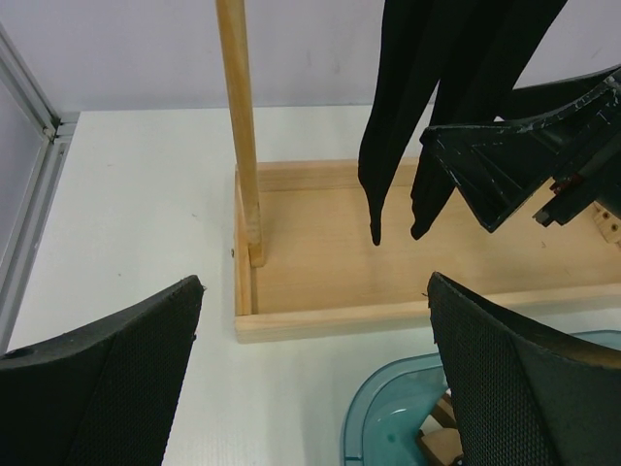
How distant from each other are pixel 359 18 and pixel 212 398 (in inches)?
22.46

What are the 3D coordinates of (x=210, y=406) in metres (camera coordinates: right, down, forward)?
(-0.114, 0.184, 0.405)

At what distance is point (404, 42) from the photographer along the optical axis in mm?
218

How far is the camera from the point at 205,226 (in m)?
0.527

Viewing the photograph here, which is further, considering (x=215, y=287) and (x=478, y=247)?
(x=478, y=247)

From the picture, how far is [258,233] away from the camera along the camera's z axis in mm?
428

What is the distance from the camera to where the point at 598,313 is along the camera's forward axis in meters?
0.499

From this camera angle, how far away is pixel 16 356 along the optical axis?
0.245ft

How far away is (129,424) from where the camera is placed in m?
0.094

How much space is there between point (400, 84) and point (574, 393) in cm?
21.4

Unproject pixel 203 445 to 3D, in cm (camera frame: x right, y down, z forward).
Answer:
(-11.6, 21.5, 38.5)

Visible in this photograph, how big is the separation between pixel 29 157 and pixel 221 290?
41.1cm

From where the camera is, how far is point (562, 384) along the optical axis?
0.212ft

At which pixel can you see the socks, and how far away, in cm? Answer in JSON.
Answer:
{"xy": [393, 116], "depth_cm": 25.8}

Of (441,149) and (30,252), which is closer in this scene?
(441,149)

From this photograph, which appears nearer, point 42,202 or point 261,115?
point 42,202

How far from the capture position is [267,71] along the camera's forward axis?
63.6 cm

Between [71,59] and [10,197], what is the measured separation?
22.6 centimetres
